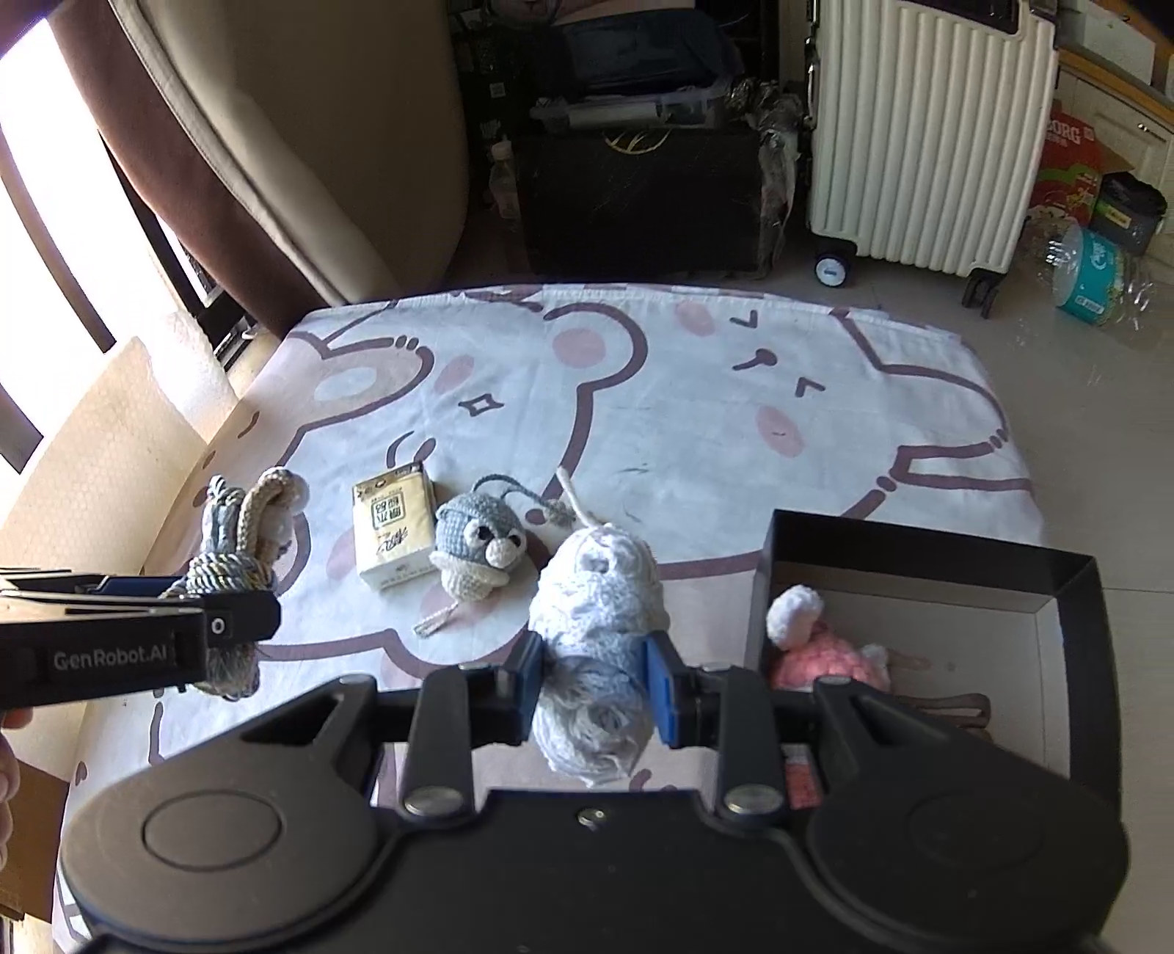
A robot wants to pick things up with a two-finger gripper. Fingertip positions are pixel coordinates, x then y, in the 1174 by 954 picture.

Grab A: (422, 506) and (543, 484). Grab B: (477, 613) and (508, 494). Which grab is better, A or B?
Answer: B

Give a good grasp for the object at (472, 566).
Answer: [[422, 582], [538, 517]]

